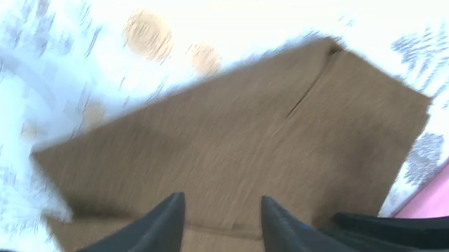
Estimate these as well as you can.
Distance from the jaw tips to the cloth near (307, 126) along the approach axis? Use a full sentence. For the fingertips to be even with the cloth near (307, 126), the arm must advance 11.1 cm.
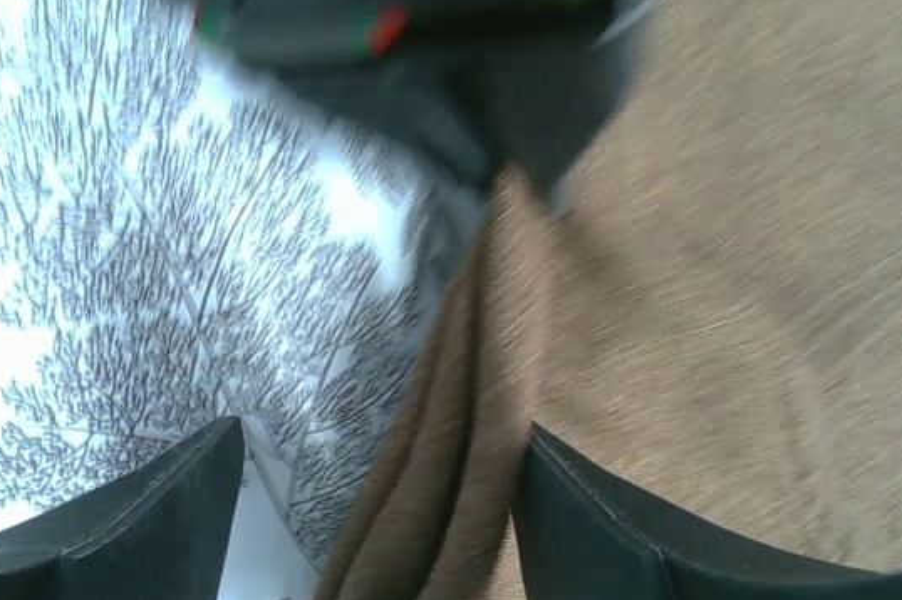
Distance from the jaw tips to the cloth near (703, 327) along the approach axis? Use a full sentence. For the fingertips to be even with the cloth near (703, 327), the arm must advance 3.9 cm.
